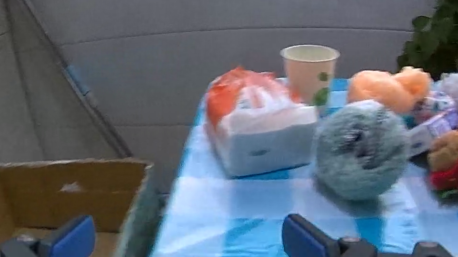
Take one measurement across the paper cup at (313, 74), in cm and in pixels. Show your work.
Physical size ≈ 6.2 cm
Edges: (283, 66), (332, 79)
Size in the image = sqrt((332 - 283)^2 + (79 - 66)^2) = 51 px
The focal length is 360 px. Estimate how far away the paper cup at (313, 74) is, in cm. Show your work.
Depth = focal length * physical size / size in the image = 360 * 6.2 / 51 = 43.8 cm
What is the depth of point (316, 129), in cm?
32.7
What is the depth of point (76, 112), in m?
1.140
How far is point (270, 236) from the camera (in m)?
0.269
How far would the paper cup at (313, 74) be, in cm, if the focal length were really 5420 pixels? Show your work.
Depth = focal length * physical size / size in the image = 5420 * 6.2 / 51 = 658.9 cm
